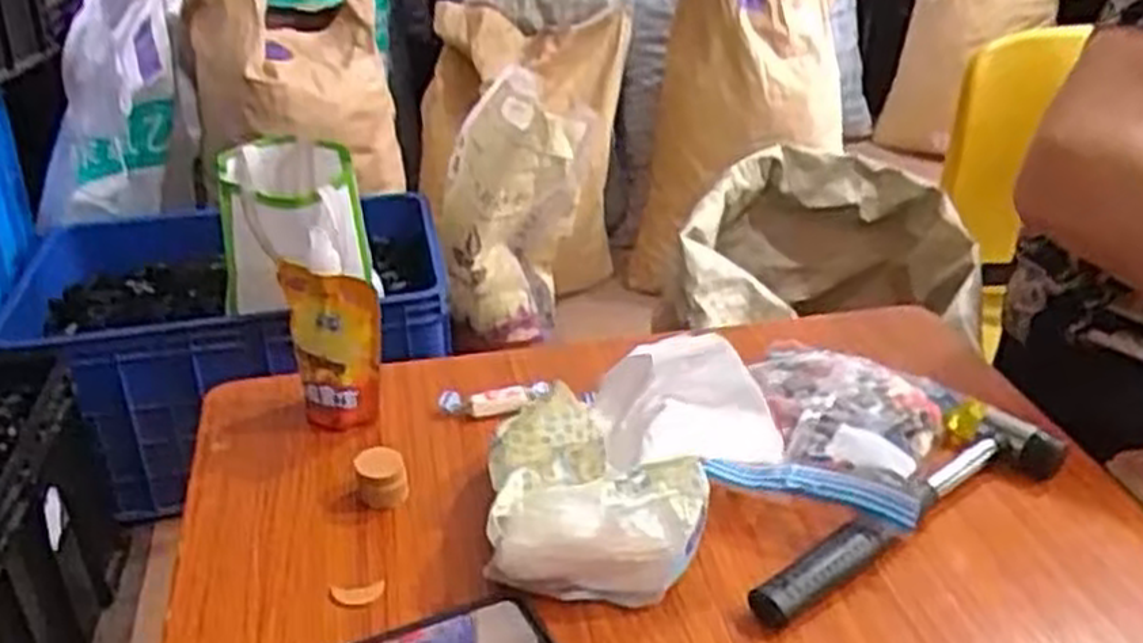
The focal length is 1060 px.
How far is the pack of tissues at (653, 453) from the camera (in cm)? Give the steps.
Edge pixels: (490, 458), (782, 458)
Physical size ~ 14.5 cm
Size in the image = 782 - 490 = 292 px
Depth = focal length * physical size / size in the image = 1060 * 14.5 / 292 = 52.6 cm
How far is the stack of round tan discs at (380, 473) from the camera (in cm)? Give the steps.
Edge pixels: (380, 446), (380, 509)
Physical size ~ 3.4 cm
Size in the image = 509 - 446 = 63 px
Depth = focal length * physical size / size in the image = 1060 * 3.4 / 63 = 57.2 cm
